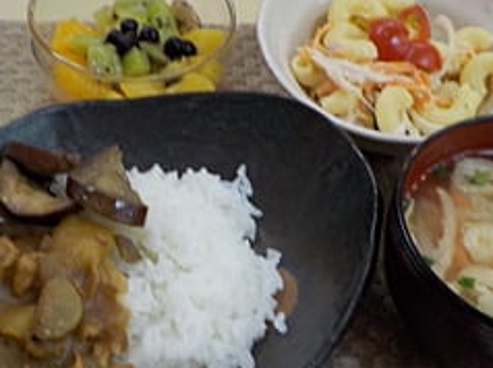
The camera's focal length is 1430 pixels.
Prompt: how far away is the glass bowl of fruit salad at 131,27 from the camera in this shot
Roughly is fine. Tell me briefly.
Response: Maybe 67 cm.

